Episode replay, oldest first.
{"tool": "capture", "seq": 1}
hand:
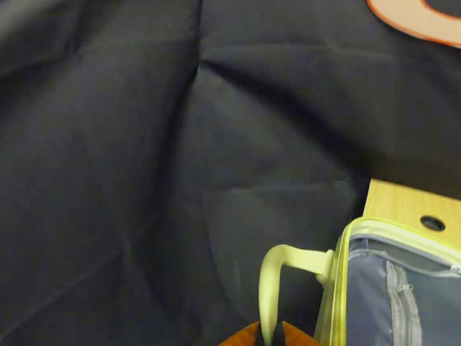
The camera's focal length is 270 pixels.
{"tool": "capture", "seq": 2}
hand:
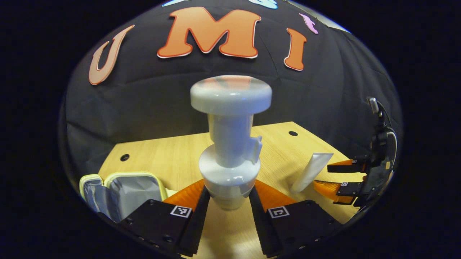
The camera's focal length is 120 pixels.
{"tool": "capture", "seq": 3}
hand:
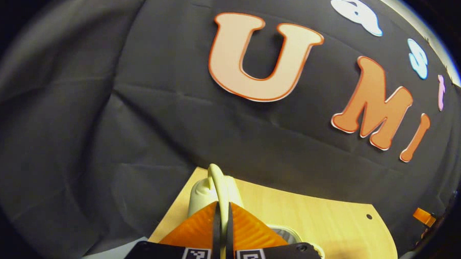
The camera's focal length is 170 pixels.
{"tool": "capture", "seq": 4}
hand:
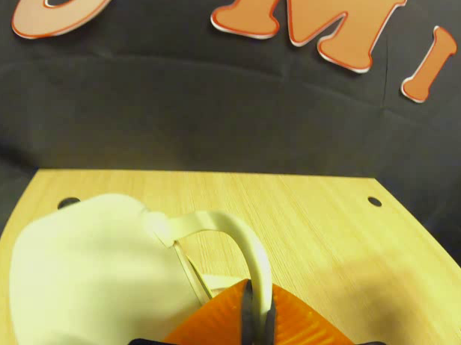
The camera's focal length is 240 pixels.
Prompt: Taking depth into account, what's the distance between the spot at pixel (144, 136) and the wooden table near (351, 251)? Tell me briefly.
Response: Straight line: 21.8 inches.

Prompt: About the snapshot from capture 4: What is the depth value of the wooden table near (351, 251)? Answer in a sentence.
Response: The depth is 18.0 inches.

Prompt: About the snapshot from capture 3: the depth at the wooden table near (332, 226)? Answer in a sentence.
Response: I'd estimate 20.9 inches.

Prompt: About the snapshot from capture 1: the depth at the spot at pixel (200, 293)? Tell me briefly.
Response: Roughly 25.6 inches from the viewpoint.

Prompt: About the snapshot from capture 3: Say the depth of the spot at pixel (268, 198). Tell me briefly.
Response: 26.1 inches, roughly.

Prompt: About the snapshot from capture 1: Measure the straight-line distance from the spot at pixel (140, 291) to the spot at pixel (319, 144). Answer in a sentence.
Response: They're about 22.2 inches apart.

